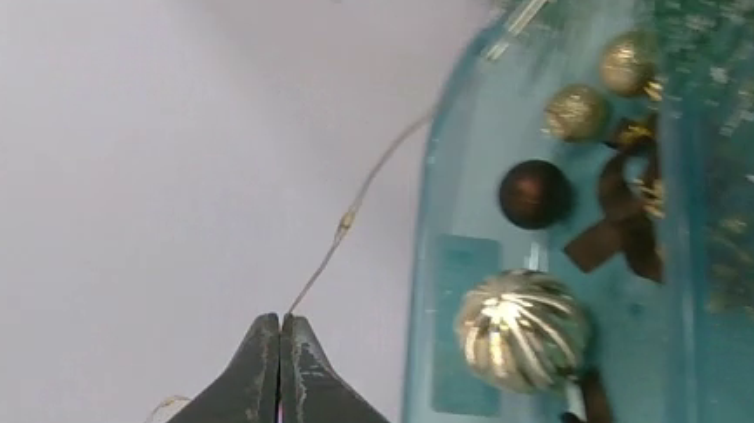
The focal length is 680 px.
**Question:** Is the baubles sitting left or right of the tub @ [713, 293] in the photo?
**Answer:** left

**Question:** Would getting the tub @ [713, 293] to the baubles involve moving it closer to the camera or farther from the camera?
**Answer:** farther

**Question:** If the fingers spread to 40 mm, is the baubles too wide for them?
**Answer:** Yes.

